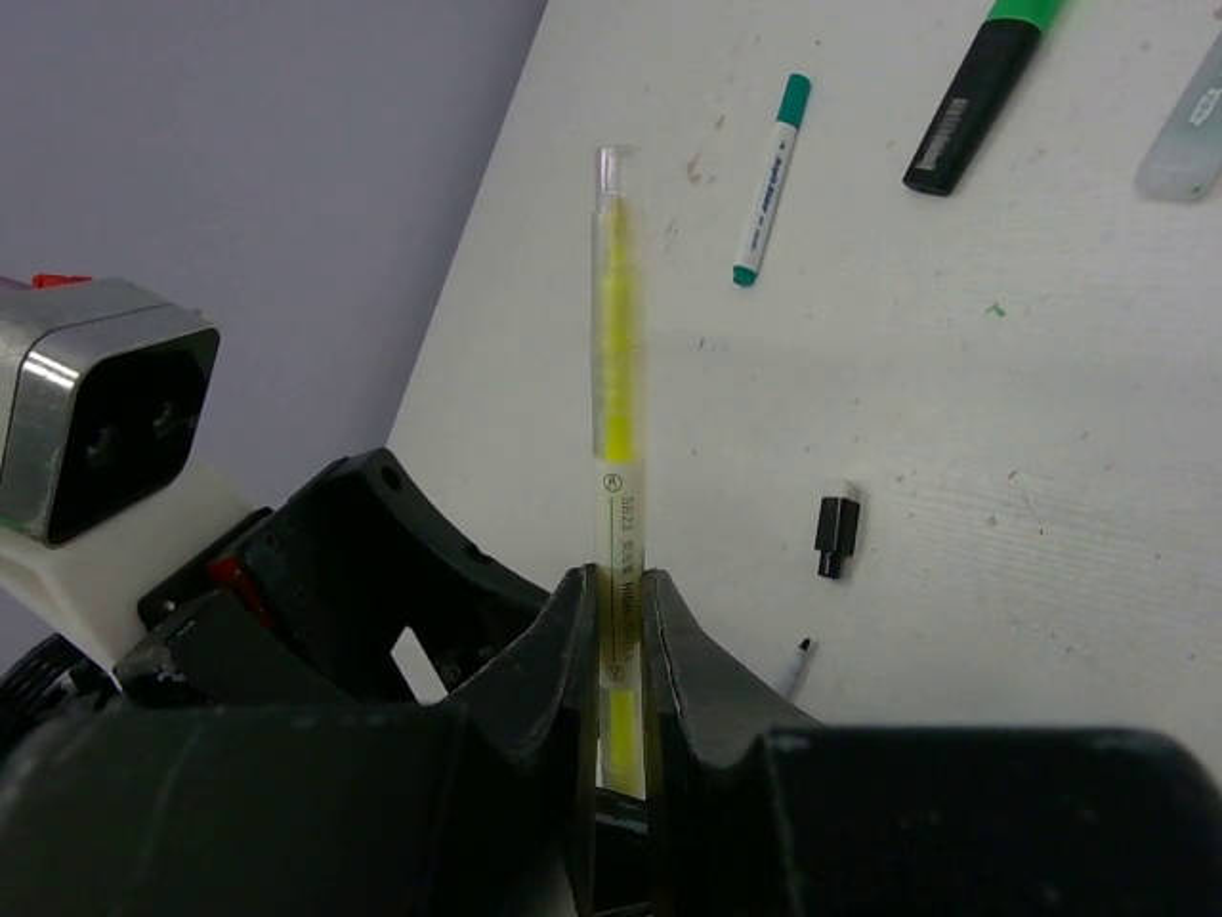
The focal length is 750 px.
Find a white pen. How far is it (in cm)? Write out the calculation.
Position in the image: (749, 256)
Edges: (741, 286), (801, 74)
Size in the image = √((801 − 741)² + (286 − 74)²) = 220 px
Real size ≈ 12.4 cm
Distance = focal length × real size / size in the image = 750 × 12.4 / 220 = 42.3 cm
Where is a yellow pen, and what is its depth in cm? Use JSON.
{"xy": [617, 348], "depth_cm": 13.7}
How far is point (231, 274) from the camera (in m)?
0.62
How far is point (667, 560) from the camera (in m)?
0.39
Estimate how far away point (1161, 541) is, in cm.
23.6
